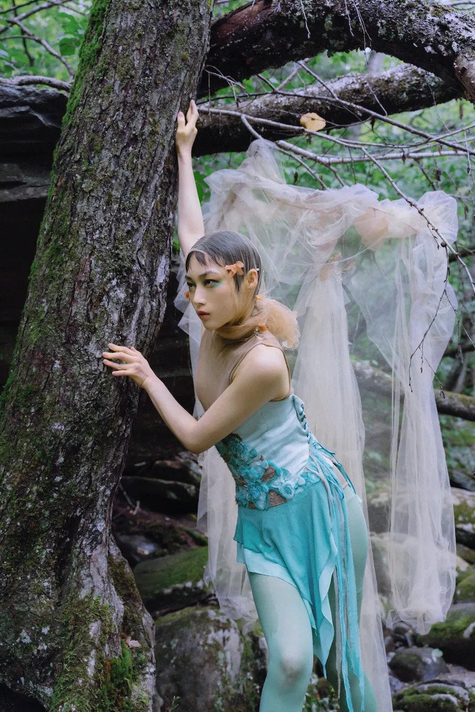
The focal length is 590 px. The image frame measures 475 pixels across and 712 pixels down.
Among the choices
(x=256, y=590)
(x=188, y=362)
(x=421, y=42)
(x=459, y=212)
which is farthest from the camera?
(x=459, y=212)

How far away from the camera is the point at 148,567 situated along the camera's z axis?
398 cm

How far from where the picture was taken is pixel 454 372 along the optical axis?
29.7ft

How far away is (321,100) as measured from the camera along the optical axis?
3.40m

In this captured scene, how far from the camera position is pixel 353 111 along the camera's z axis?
3467mm

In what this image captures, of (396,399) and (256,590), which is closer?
(256,590)

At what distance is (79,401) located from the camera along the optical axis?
7.12ft

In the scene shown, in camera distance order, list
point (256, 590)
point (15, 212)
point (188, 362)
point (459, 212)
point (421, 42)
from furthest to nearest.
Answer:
point (459, 212) > point (188, 362) > point (15, 212) > point (421, 42) > point (256, 590)

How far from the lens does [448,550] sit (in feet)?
9.34

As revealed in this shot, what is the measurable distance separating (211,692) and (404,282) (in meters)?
2.39

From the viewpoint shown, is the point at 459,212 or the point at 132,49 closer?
the point at 132,49

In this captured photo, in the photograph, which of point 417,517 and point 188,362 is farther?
point 188,362

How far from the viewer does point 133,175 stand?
2321 mm

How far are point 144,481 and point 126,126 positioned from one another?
138 inches

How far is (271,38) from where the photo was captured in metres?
2.89

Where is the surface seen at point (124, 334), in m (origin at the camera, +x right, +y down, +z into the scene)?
(-0.44, -0.08, 2.27)

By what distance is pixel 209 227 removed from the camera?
9.76 ft

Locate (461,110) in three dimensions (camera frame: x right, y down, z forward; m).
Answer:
(1.21, -1.33, 3.17)

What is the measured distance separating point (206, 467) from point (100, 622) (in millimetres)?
914

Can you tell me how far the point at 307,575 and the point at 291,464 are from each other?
16.1 inches

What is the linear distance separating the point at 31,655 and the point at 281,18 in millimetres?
2931

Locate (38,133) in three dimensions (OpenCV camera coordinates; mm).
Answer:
(-1050, -1173, 3097)

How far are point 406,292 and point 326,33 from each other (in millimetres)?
1317
